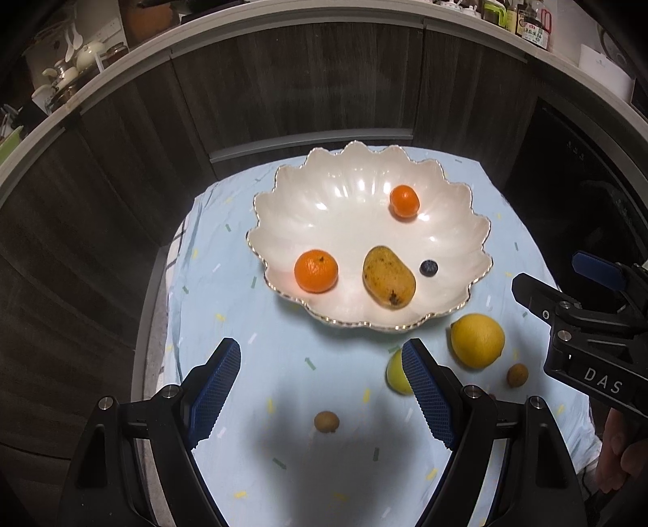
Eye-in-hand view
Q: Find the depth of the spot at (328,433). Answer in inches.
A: 8.2
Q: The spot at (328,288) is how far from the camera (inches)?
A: 10.7
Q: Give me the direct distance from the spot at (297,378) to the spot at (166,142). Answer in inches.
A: 27.1
